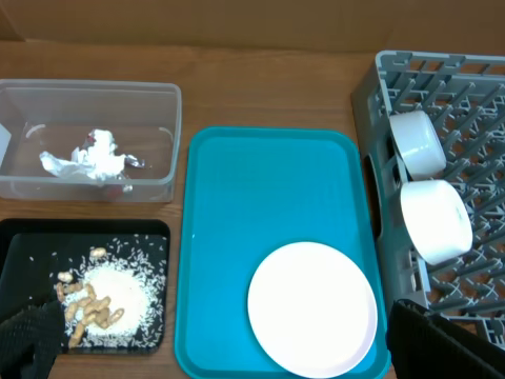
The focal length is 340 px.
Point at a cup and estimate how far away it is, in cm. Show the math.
Position in the image: (437, 219)
Edge pixels: (421, 181), (451, 257)
Span in the image = √((451 − 421)² + (257 − 181)²) = 82 px
True span ≈ 10.2 cm
Distance = focal length × true span / span in the image = 340 × 10.2 / 82 = 42.3 cm
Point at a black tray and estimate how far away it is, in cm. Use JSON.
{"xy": [20, 236], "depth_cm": 53.9}
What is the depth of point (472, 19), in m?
0.666
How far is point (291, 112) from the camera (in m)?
0.670
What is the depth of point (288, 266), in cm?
52.2
